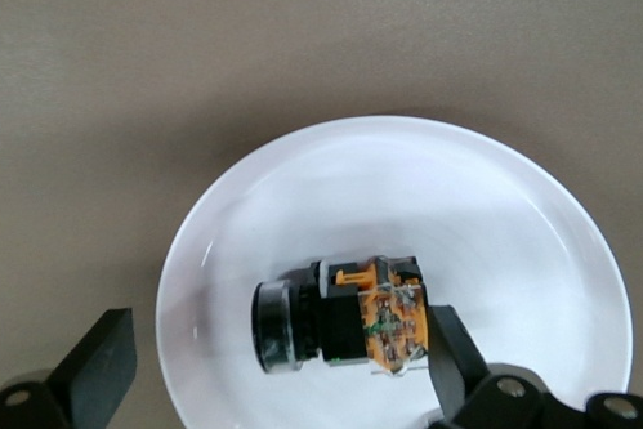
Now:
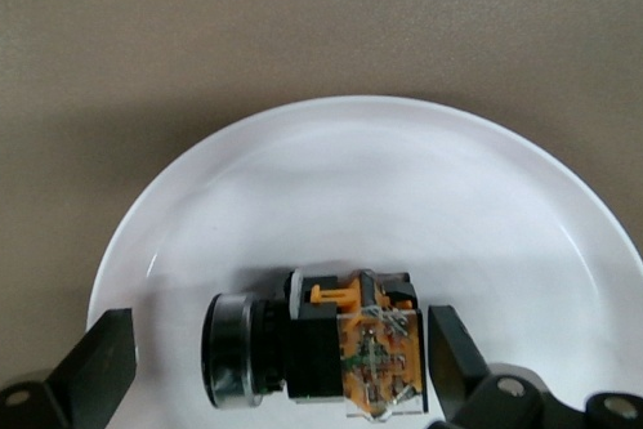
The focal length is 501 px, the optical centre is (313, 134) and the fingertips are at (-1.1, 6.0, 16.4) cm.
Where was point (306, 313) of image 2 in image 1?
[333, 293]
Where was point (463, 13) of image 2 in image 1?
[445, 41]
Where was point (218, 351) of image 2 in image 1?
[265, 326]
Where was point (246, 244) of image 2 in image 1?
[281, 239]
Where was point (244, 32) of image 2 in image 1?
[267, 68]
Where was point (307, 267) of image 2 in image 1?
[332, 256]
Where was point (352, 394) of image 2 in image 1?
[374, 355]
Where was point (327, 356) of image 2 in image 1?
[352, 326]
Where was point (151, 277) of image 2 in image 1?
[205, 272]
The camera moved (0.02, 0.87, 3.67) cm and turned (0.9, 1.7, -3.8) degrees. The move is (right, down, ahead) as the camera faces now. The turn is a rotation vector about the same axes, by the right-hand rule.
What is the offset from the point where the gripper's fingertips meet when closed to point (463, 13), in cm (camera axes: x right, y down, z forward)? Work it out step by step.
Same point in image 1: (445, 41)
Lens distortion: small
Without the rotation = (445, 41) rotated by (-0.9, -1.7, 3.8) degrees = (434, 58)
Disparity in y = 58 - 13 = 45 px
Pixels from centre = 58 - 134 = -76 px
Depth = (focal length * move down - pixels from centre * move ahead) / disparity = (501 * 0.87 - (-76) * 3.67) / 45 = (435.87 - (-278.92)) / 45 = 714.79 / 45 = 15.9 cm
Right of the camera = (x - centre x) * depth / focal length = (463 - 313) * 15.9 / 501 = 4.8 cm
Down from the camera = (y - centre y) * depth / focal length = (13 - 134) * 15.9 / 501 = -3.8 cm
Offset = (right, down, depth) - fingertips = (4.8, -3.8, 15.9) - (-1.1, 6.0, 16.4) = (5.9, -9.8, -0.5) cm
Between the fingers? no
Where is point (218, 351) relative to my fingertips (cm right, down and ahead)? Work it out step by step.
Same point in image 1: (265, 326)
Lens distortion: small
Without the rotation = (265, 326) rotated by (-0.9, -1.7, 3.8) degrees = (237, 332)
Disparity in x = 237 - 218 = 19 px
Pixels from centre = 237 - 313 = -76 px
Depth = (focal length * move right - pixels from centre * move ahead) / disparity = (501 * 0.02 - (-76) * 3.67) / 19 = (10.02 - (-278.92)) / 19 = 288.94 / 19 = 15.2 cm
Right of the camera = (x - centre x) * depth / focal length = (218 - 313) * 15.2 / 501 = -2.9 cm
Down from the camera = (y - centre y) * depth / focal length = (351 - 134) * 15.2 / 501 = 6.6 cm
Offset = (right, down, depth) - fingertips = (-2.9, 6.6, 15.2) - (-1.1, 6.0, 16.4) = (-1.8, 0.6, -1.2) cm
Between the fingers? yes
